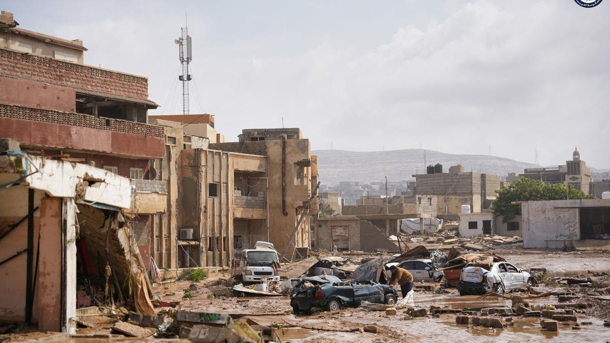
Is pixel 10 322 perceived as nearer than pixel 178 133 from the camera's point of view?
Yes

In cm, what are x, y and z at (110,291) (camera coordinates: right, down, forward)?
(-496, 307, 1811)

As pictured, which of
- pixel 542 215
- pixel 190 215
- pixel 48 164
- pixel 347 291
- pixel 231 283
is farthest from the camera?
pixel 542 215

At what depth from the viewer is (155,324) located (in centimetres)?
1620

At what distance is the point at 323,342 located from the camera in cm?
1545

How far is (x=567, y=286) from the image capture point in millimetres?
28406

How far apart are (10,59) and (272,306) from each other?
15849mm

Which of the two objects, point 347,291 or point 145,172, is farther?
point 145,172

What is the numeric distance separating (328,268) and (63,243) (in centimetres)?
2080

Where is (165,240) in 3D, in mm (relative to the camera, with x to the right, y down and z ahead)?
(-7516, 3697, 38250)

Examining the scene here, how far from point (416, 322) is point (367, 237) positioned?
40.7 metres

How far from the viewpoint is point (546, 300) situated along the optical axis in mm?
23922

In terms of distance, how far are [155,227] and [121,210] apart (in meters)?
20.4

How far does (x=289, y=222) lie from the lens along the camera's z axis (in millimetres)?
47156

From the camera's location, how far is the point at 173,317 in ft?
53.1

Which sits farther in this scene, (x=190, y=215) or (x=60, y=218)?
(x=190, y=215)

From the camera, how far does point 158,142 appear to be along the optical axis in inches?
1364

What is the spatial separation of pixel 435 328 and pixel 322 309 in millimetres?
4512

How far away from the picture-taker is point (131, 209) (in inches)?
727

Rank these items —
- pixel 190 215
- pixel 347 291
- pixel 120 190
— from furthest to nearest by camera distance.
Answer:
pixel 190 215 > pixel 347 291 > pixel 120 190

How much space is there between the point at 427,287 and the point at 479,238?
41565 millimetres

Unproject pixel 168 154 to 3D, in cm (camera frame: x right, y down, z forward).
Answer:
(-743, -91, 3850)

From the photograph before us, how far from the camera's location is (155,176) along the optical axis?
1443 inches
